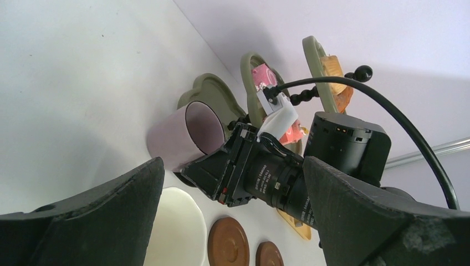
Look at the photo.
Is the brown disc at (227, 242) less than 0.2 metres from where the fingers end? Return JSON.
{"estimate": false}
